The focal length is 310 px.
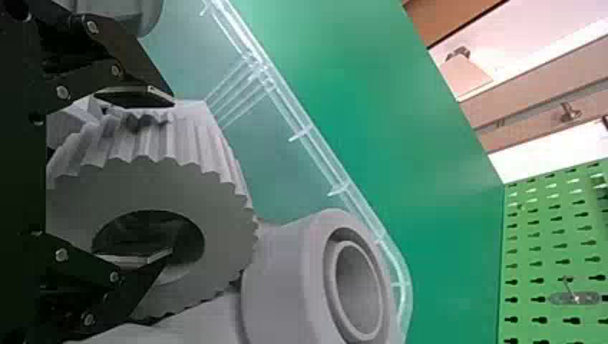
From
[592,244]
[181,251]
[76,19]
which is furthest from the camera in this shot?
[592,244]

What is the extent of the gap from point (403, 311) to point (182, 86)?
0.757ft

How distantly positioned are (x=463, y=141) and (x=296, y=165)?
2.620 ft

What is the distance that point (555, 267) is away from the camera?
26.38 inches

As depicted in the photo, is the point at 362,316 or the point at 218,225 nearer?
the point at 218,225

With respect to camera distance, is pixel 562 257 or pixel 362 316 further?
pixel 562 257

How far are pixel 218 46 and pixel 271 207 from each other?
12.7cm

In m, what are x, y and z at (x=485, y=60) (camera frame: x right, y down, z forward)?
(1.361, -0.863, 2.321)

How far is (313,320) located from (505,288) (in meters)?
0.75

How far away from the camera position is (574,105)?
51.87 inches

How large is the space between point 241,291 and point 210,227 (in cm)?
6.0

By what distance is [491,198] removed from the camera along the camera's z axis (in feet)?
2.86

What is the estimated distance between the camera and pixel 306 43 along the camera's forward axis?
0.51 m

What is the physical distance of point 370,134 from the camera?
55.4 centimetres

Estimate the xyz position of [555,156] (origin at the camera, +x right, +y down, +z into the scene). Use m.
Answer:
(0.934, -0.067, 1.143)

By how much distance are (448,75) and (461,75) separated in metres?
0.10

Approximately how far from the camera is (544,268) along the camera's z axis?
685mm

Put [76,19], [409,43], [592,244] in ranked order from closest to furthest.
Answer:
[76,19] → [592,244] → [409,43]

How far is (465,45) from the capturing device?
2.37 metres

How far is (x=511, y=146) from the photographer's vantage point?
1378mm

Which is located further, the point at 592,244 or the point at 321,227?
the point at 592,244

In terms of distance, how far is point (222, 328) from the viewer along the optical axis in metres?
0.17

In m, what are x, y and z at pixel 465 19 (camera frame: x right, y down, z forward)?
(1.200, -1.169, 2.301)
